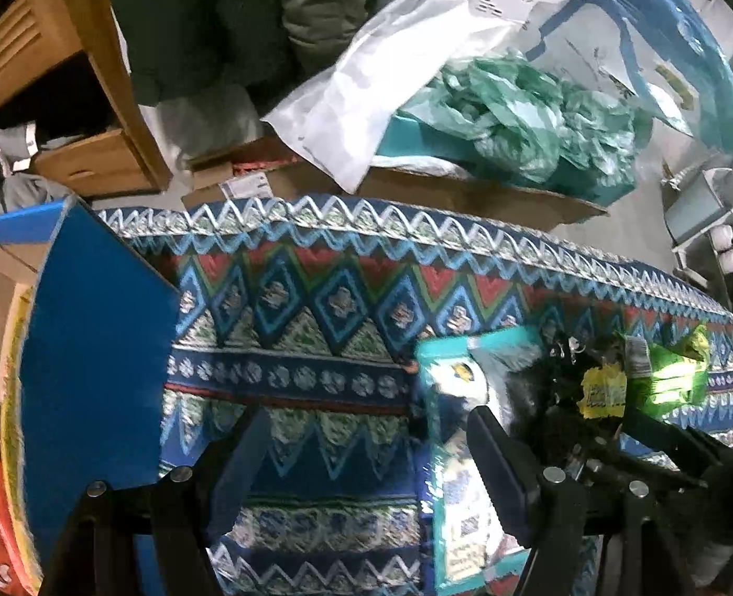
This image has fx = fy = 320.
Operator: How far back from the lens is the spot at pixel column 379, row 418 in cm? Format: JSON
Robot: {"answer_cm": 16.2}
Operator: need distance the spot at pixel column 319, row 185 to the spot at pixel column 572, row 128
Report lengths in cm. Format: JSON
Robot: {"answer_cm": 38.2}
Operator: Assess if the spot at pixel column 597, row 366 is at a larger distance from the camera than the spot at pixel column 465, row 240. Format: JSON
Robot: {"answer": false}
Operator: From the camera, how far is the spot at pixel column 319, row 185 in cm? Format: JSON
Robot: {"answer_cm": 50.1}
Operator: The spot at pixel column 572, row 128 and the spot at pixel column 363, row 257: which one is nearer to the camera? Format: JSON
Robot: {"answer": "spot at pixel column 363, row 257"}
Operator: I want to know how far the spot at pixel column 408, row 489 is from the camera. Report lengths in cm. Format: JSON
Robot: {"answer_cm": 15.4}
Operator: Measure the spot at pixel column 408, row 489 to the spot at pixel column 465, row 240, straight line. Report lengths in cm. Format: JSON
Robot: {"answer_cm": 15.0}
